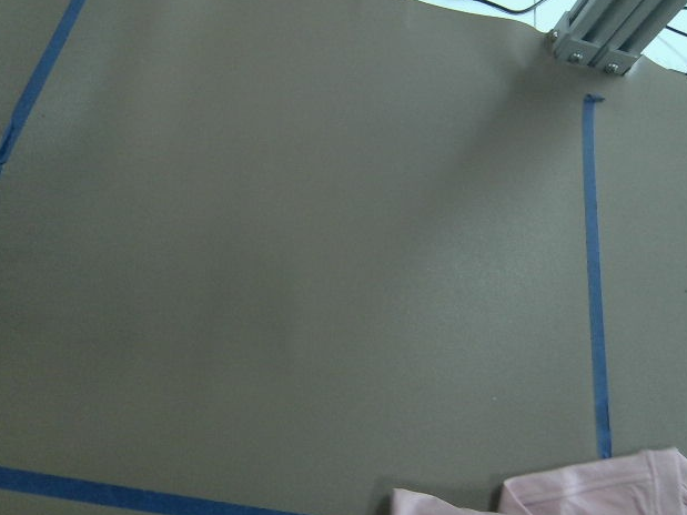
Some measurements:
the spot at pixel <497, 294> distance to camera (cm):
34.2
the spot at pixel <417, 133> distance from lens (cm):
38.3
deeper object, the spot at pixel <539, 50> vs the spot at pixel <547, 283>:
spot at pixel <539, 50>
